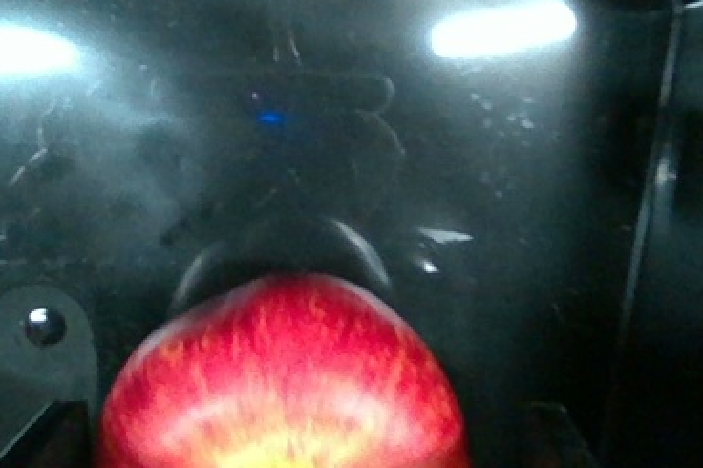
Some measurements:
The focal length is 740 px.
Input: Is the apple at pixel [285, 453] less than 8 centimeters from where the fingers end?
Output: Yes
